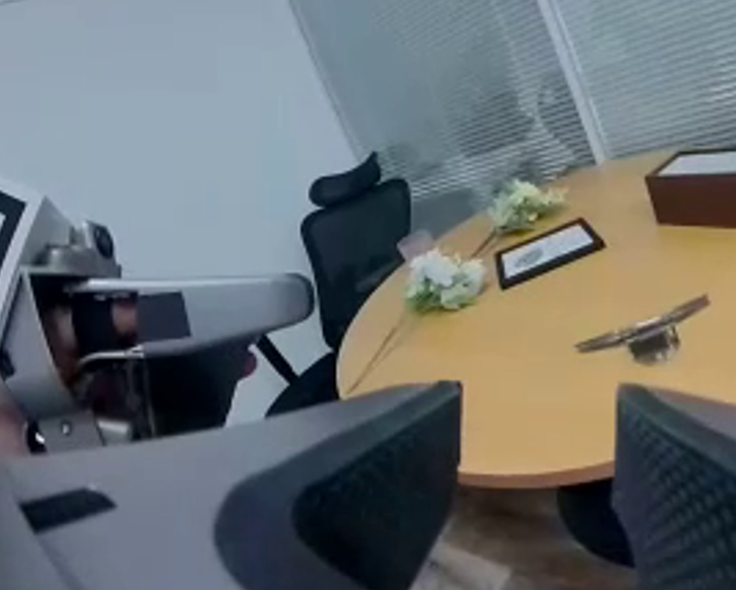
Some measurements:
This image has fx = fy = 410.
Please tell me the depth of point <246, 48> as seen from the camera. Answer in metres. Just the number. 1.67
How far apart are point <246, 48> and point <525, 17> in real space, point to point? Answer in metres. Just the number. 1.23
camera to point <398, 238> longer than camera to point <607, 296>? yes
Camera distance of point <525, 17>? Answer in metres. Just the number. 0.98
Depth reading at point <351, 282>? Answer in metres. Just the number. 1.73
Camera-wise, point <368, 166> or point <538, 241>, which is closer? point <538, 241>
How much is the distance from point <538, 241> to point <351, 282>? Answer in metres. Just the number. 1.02
